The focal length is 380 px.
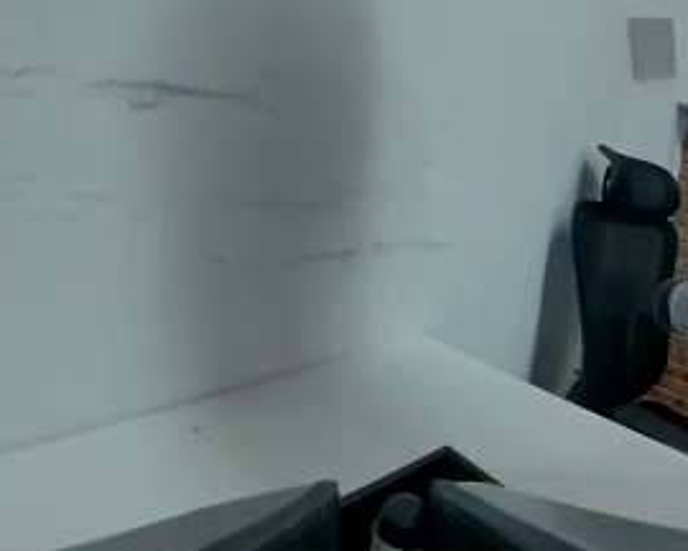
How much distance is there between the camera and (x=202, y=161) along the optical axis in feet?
1.049

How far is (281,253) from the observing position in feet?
1.280

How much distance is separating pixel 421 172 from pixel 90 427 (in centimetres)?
46.4

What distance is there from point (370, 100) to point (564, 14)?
0.597 meters

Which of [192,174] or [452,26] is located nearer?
[192,174]

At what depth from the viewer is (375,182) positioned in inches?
17.54

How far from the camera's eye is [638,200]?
80.9cm

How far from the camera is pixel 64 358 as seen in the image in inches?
10.98

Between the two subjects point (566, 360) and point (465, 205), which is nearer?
point (465, 205)

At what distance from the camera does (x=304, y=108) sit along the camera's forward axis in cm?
36.6

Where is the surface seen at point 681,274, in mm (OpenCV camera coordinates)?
(1232, -20, 1107)

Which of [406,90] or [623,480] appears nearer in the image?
[623,480]

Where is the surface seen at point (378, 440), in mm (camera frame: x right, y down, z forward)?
(29, 148, 326)

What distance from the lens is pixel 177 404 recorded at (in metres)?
0.348

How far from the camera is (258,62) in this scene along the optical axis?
0.326m

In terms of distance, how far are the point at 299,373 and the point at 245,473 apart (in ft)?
0.538

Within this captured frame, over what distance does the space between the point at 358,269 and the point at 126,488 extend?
324mm

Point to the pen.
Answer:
(396, 547)
